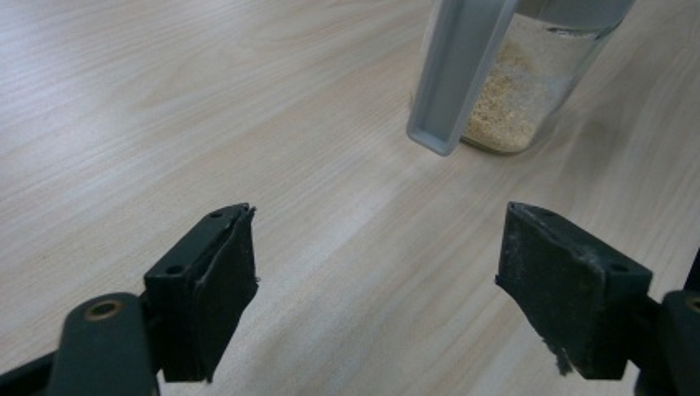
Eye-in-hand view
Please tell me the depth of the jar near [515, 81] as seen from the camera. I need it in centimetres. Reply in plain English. That's 14.9 cm.
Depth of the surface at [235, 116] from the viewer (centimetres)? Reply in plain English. 18.8 cm, roughly.
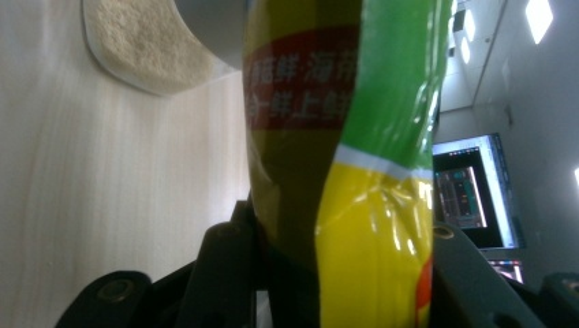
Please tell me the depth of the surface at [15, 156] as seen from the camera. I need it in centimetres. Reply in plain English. That's 13.1 cm.
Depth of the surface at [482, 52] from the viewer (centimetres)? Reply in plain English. 309.4 cm, roughly.
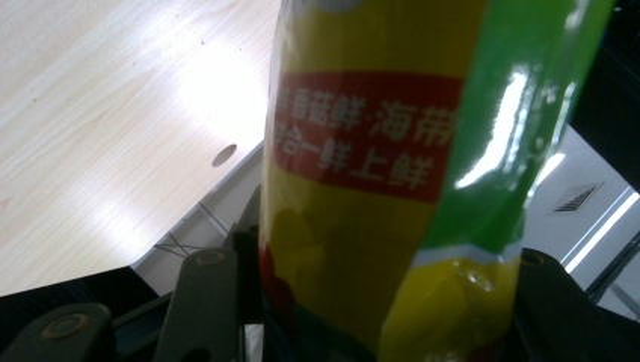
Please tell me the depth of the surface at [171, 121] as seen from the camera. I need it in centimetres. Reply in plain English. That's 34.6 cm.
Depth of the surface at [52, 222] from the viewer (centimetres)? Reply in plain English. 33.7 cm, roughly.
